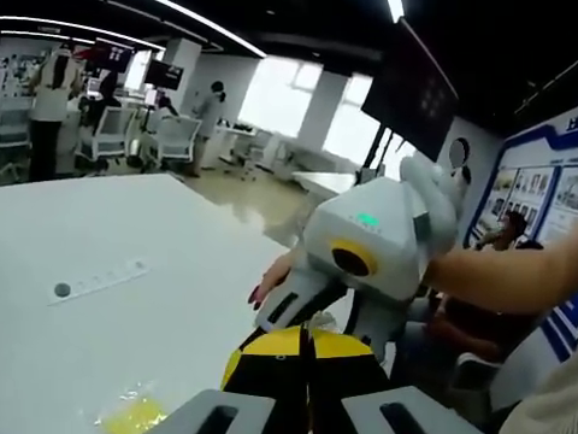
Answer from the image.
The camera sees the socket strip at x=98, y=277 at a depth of 1.4 ft.
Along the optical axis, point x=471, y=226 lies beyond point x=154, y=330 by 10.4 ft.
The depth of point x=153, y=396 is 0.9 ft.
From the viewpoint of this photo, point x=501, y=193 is 8.7 ft away.
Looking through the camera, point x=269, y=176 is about 16.4 ft away.
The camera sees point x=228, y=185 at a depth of 12.7 ft.
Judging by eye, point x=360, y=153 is 15.2 ft from the camera.
